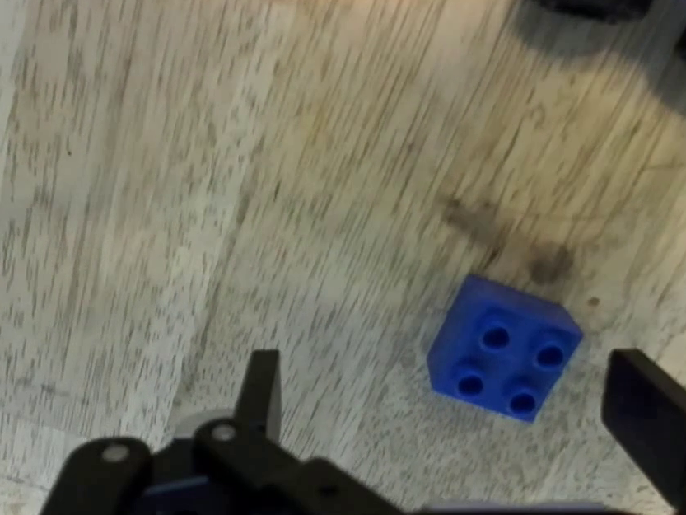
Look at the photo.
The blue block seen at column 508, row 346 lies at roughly 162 mm from the camera.
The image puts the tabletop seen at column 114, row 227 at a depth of 177 mm.
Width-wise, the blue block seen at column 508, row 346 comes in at 36 mm.
